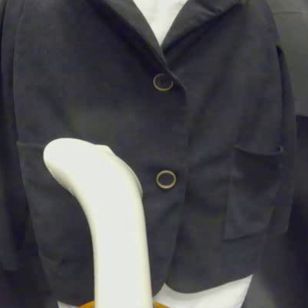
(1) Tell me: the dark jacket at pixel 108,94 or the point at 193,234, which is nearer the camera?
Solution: Of the dark jacket at pixel 108,94 and the point at 193,234, the one in front from the camera's view is the dark jacket at pixel 108,94.
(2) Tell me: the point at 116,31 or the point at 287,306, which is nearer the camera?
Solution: Of the point at 116,31 and the point at 287,306, the one in front from the camera's view is the point at 116,31.
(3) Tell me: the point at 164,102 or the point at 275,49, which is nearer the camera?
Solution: Of the point at 164,102 and the point at 275,49, the one in front from the camera's view is the point at 164,102.
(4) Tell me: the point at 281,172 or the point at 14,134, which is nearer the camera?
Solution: Of the point at 281,172 and the point at 14,134, the one in front from the camera's view is the point at 14,134.
